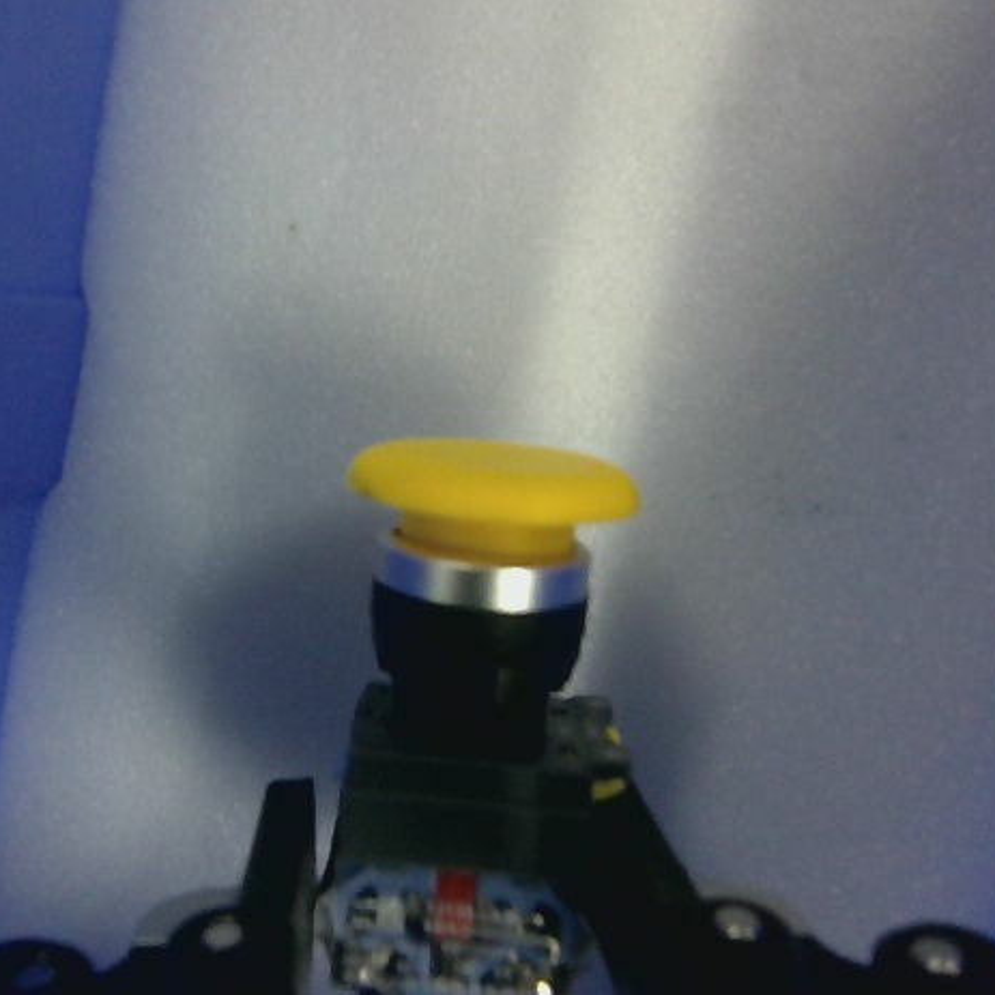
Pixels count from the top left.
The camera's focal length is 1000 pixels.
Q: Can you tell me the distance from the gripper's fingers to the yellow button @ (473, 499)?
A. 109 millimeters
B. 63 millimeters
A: B
